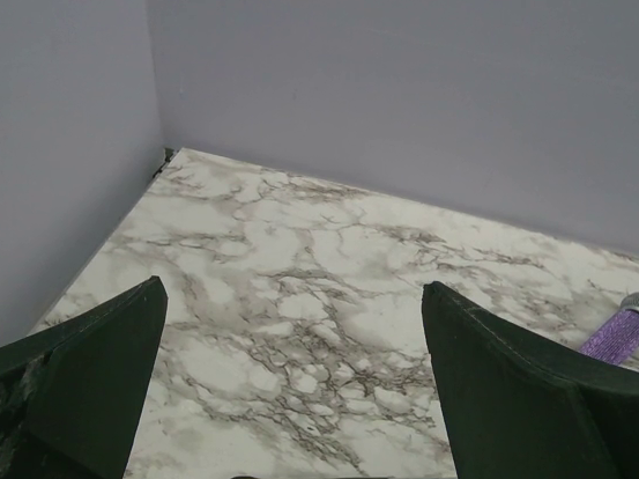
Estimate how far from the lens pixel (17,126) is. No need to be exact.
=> 433 mm
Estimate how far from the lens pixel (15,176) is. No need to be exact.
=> 443 mm
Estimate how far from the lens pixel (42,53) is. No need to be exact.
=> 443 mm
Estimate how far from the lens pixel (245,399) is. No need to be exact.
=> 451 mm
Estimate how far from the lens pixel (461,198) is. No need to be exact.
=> 701 mm
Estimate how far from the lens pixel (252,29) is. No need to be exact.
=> 600 mm
